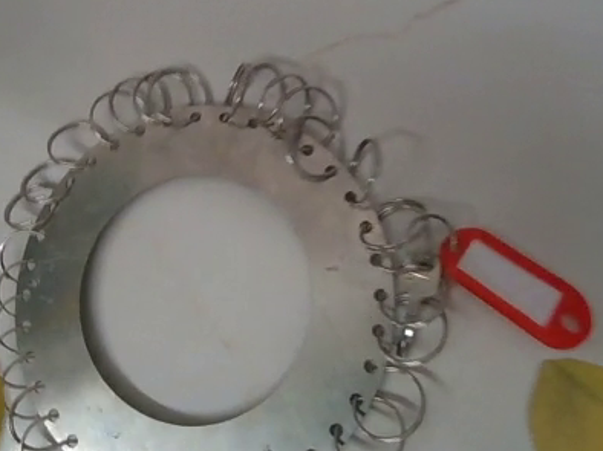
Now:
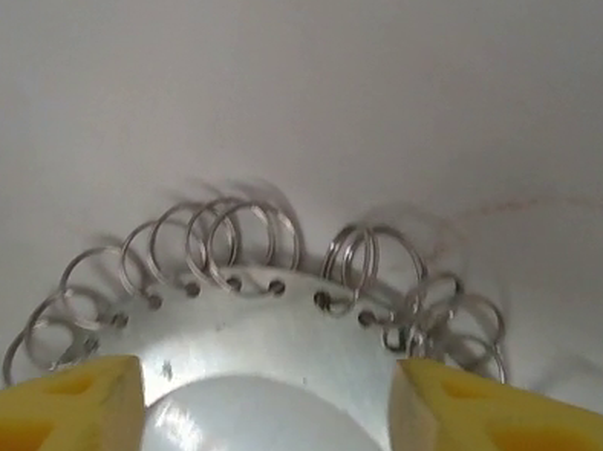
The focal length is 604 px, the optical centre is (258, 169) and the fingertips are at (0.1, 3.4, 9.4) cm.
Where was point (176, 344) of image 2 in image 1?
[130, 168]
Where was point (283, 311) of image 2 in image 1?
[200, 129]
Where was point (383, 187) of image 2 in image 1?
[260, 42]
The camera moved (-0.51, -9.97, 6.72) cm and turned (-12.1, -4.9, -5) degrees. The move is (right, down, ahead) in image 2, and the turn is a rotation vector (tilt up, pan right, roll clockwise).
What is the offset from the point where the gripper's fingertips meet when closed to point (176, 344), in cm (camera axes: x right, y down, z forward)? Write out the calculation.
Match in image 1: (130, 168)
Lens distortion: small
Without the rotation = (130, 168) rotated by (12.1, 4.9, 5) degrees = (187, 30)
Parallax in y = 30 - 344 = -314 px
Pixels from centre = 30 - 169 = -139 px
Depth = (focal length * move down - pixels from centre * move ahead) / parallax = (604 * (-9.97) - (-139) * 6.72) / (-314) = (-6021.88 - (-934.08)) / (-314) = -5087.8 / (-314) = 16.2 cm
Right of the camera = (x - centre x) * depth / focal length = (176 - 258) * 16.2 / 604 = -2.2 cm
Down from the camera = (y - centre y) * depth / focal length = (344 - 169) * 16.2 / 604 = 4.7 cm
From the fingertips = (right, down, depth) - fingertips = (-2.2, 4.7, 16.2) - (0.1, 3.4, 9.4) = (-2.3, 1.3, 6.8) cm
Between the fingers? no
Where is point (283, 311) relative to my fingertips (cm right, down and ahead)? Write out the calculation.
Match in image 1: (200, 129)
Lens distortion: small
Without the rotation = (200, 129) rotated by (12.1, 4.9, 5) degrees = (260, -5)
Parallax in y = -5 - 311 = -316 px
Pixels from centre = -5 - 169 = -174 px
Depth = (focal length * move down - pixels from centre * move ahead) / parallax = (604 * (-9.97) - (-174) * 6.72) / (-316) = (-6021.88 - (-1169.28)) / (-316) = -4852.6 / (-316) = 15.4 cm
Right of the camera = (x - centre x) * depth / focal length = (283 - 258) * 15.4 / 604 = 0.6 cm
Down from the camera = (y - centre y) * depth / focal length = (311 - 169) * 15.4 / 604 = 3.6 cm
From the fingertips = (right, down, depth) - fingertips = (0.6, 3.6, 15.4) - (0.1, 3.4, 9.4) = (0.5, 0.2, 6.0) cm
Between the fingers? no
